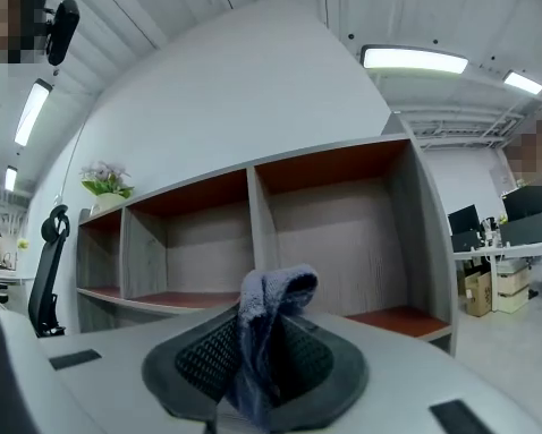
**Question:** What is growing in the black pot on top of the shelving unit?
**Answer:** The pot is pale, not black; it holds flowers

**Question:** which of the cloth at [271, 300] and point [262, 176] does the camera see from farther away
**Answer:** point [262, 176]

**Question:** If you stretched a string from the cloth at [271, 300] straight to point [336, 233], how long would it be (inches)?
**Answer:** 10.9 in

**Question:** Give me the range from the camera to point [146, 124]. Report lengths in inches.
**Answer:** 21.9 in

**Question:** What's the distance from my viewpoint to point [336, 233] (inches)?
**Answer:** 13.2 in

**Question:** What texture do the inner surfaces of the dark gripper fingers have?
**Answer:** a mesh-like grid

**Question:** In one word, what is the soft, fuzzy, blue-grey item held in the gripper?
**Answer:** cloth

